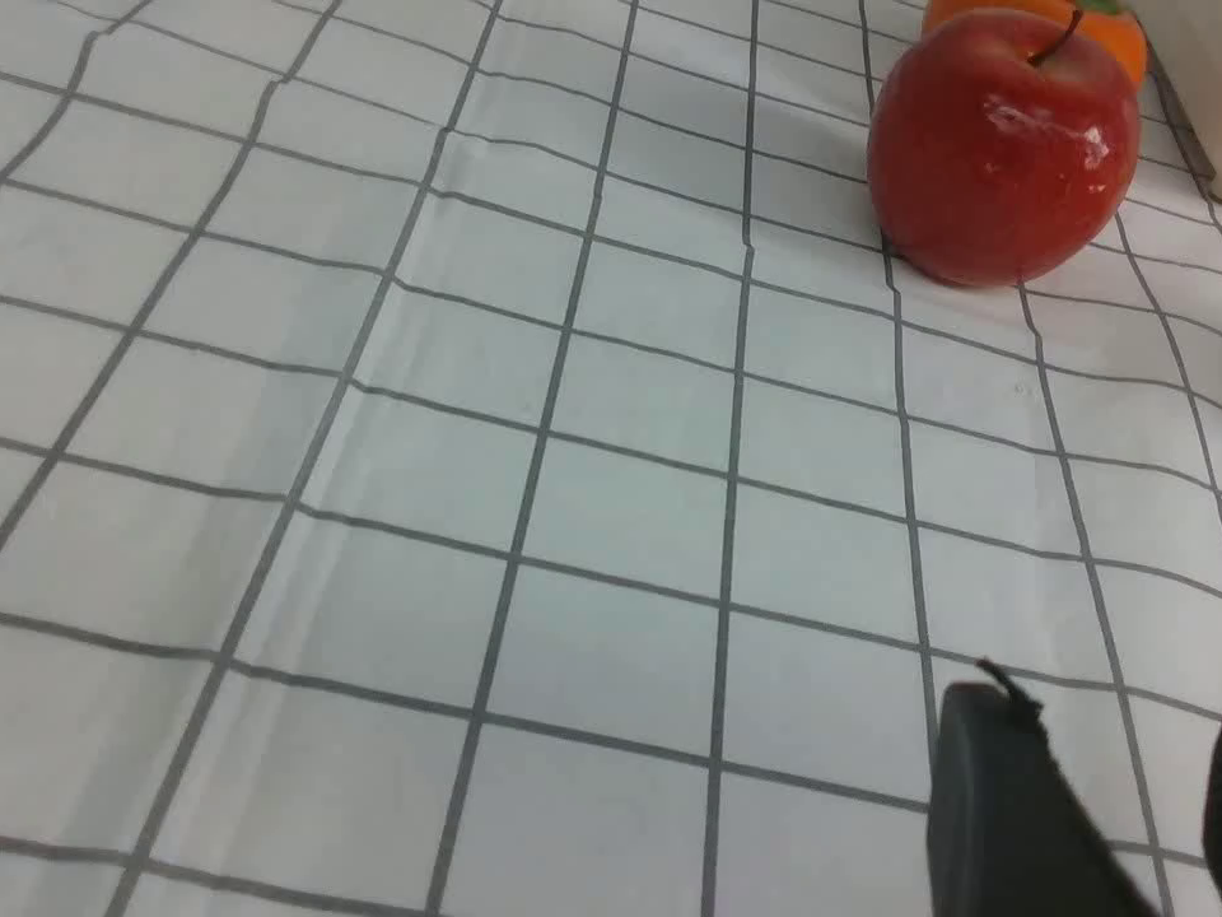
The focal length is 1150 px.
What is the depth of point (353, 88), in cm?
33.4
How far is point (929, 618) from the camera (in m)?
0.259
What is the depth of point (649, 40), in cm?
41.8
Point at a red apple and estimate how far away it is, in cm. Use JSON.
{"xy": [999, 140], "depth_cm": 31.1}
